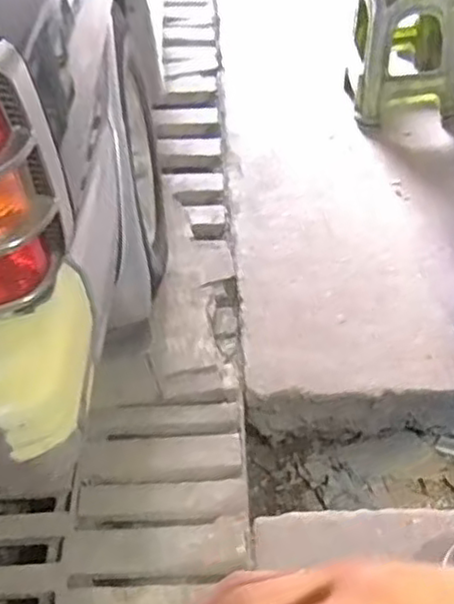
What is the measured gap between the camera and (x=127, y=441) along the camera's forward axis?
6.005 ft

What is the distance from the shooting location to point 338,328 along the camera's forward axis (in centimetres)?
203.8

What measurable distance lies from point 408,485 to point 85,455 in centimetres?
90.6

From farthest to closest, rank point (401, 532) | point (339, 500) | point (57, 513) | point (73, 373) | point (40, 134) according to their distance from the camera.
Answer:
point (339, 500) > point (57, 513) > point (401, 532) > point (73, 373) > point (40, 134)

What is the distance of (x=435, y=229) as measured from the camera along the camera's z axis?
2.41 metres

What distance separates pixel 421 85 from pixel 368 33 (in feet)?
0.90

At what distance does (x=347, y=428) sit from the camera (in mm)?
1955

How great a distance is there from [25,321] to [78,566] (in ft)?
2.65

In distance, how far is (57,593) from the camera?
1487 millimetres

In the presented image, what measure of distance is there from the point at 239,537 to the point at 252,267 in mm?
1019

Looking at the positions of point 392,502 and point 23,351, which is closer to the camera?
point 23,351

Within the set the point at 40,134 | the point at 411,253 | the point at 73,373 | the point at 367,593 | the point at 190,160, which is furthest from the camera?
the point at 190,160

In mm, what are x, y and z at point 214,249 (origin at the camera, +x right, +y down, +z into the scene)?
(-36, -160, 2341)

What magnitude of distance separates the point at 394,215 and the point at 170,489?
1.35m

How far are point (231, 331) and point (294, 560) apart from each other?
81.3cm

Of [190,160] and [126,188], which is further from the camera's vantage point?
[190,160]

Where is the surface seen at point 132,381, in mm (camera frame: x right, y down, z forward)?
(-262, 229, 1918)

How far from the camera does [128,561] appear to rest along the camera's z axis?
5.049 feet

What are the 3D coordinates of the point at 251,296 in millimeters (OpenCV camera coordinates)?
(80, -8, 2169)

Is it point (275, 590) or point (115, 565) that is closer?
point (275, 590)

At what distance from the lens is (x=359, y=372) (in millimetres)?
1988

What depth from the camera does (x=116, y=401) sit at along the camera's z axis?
189.0cm

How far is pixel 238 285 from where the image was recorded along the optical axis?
7.407 ft
